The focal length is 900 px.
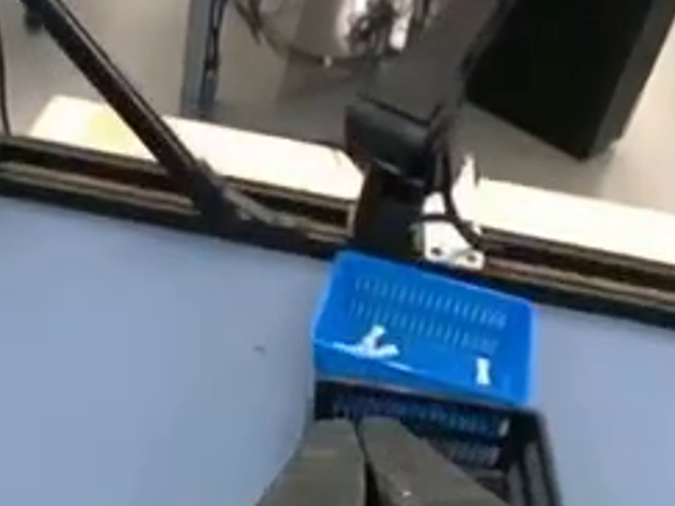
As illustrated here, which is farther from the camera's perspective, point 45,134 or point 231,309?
point 45,134

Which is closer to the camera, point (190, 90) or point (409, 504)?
point (409, 504)

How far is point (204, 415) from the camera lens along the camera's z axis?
612 mm

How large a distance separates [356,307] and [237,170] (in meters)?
0.219

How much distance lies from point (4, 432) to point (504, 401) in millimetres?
325

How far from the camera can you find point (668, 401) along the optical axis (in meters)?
0.717

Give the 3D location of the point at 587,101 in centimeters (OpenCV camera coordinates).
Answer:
(73.7, -44.4, 281.6)

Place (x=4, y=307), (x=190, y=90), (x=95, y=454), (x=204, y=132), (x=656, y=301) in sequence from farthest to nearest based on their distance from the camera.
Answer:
(x=190, y=90) → (x=204, y=132) → (x=656, y=301) → (x=4, y=307) → (x=95, y=454)

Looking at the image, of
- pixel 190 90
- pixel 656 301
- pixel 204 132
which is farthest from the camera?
pixel 190 90

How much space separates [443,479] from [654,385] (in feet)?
2.265

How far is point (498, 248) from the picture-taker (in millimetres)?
819

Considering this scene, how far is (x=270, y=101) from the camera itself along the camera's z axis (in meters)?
2.567

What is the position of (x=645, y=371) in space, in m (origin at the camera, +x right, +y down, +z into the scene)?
(0.244, 0.096, 0.741)

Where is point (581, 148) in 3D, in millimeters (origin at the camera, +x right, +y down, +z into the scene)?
(745, -314, 2900)

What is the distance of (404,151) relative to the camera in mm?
696

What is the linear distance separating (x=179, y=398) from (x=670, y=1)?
2.444 meters

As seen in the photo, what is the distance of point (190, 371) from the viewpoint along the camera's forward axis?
0.645 m

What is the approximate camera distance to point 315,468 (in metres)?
0.089

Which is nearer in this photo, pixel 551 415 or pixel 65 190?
pixel 551 415

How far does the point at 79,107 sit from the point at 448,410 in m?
0.510

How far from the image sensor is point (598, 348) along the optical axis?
2.470 feet

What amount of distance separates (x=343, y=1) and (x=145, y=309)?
7.559 ft

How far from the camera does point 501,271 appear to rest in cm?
78.7
